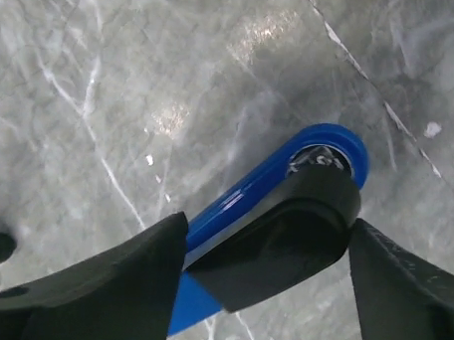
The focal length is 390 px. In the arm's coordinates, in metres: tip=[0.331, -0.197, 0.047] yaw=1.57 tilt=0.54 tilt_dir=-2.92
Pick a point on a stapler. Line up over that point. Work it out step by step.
Stapler: pixel (265, 196)
Spot straight below the gripper: (267, 224)
Gap right in the picture ≈ 0.000 m
Gap up in the picture ≈ 0.014 m
Picture right, in the arm's axes = (cos(yaw), sin(yaw)) = (cos(1.57), sin(1.57)) = (0.001, 1.000)
Picture up, in the arm's axes = (-sin(yaw), cos(yaw)) = (-1.000, 0.001)
Move = gap right × picture right + gap up × picture up = 0.000 × (0.001, 1.000) + 0.014 × (-1.000, 0.001) = (-0.014, 0.000) m
Target = tip + move = (0.331, -0.197) + (-0.014, 0.000) = (0.317, -0.197) m
Length of the move = √((-0.014)² + 0.000²) = 0.014 m
Already lined up (within 0.02 m)? 0.014 < 0.02, so yes
